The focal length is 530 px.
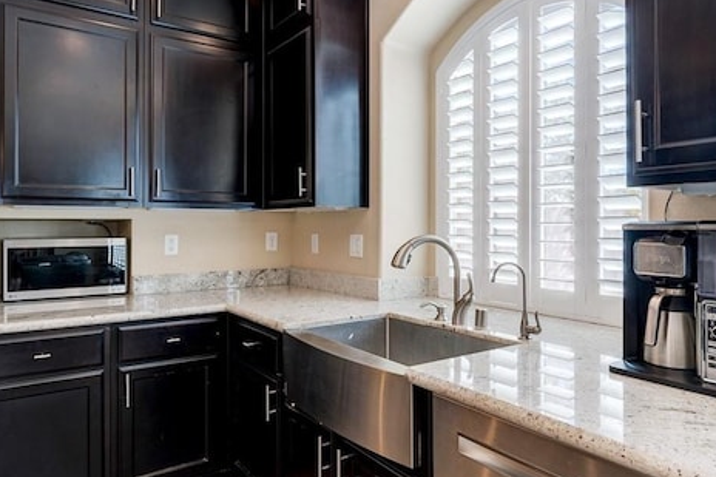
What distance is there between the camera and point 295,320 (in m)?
2.17

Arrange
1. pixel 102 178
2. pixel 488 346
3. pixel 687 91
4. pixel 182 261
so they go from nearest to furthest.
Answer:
pixel 687 91
pixel 488 346
pixel 102 178
pixel 182 261

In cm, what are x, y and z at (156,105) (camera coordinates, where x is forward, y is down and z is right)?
(269, -66, -100)

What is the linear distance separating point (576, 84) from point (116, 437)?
7.95 feet

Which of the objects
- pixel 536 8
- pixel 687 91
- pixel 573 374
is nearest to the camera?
pixel 687 91

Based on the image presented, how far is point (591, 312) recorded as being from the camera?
1993mm

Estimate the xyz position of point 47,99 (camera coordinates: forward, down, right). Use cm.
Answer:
(243, -62, -138)

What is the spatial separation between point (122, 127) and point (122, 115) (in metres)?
0.06

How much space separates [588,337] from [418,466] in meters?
0.75

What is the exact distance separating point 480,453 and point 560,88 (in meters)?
1.47

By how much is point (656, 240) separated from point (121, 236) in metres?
2.70

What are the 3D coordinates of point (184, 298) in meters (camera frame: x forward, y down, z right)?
(2.82, 0.31, -0.89)

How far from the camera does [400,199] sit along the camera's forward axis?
2706mm

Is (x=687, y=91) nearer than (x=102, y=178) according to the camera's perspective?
Yes

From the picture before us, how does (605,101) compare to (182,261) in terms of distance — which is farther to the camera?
(182,261)

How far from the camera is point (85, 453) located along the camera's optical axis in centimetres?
233

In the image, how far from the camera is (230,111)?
291cm

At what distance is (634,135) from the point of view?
125 centimetres

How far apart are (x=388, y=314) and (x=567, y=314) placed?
74cm

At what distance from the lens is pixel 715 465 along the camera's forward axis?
843mm

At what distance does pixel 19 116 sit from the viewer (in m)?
2.37

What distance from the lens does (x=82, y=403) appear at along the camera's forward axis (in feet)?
7.58

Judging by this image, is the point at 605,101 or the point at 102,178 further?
the point at 102,178
